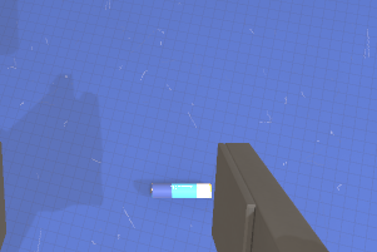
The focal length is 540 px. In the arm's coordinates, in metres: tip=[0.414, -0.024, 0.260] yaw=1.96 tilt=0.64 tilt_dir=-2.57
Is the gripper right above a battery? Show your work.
Battery: pixel (180, 191)
Where the gripper would land if it went straight down: (161, 247)
Gap right in the picture ≈ 0.015 m
Gap up in the picture ≈ 0.039 m
Picture right, in the arm's axes = (cos(yaw), sin(yaw)) = (cos(1.96), sin(1.96)) = (-0.379, 0.925)
Picture up, in the arm's axes = (-sin(yaw), cos(yaw)) = (-0.925, -0.379)
Move = gap right × picture right + gap up × picture up = 0.015 × (-0.379, 0.925) + 0.039 × (-0.925, -0.379) = (-0.042, -0.001) m
Goal = tip + move = (0.414, -0.024) + (-0.042, -0.001) = (0.372, -0.025) m
Distance to move = √((-0.042)² + (-0.001)²) = 0.042 m
Lined up (within 0.02 m)? 0.042 ≥ 0.02, so no
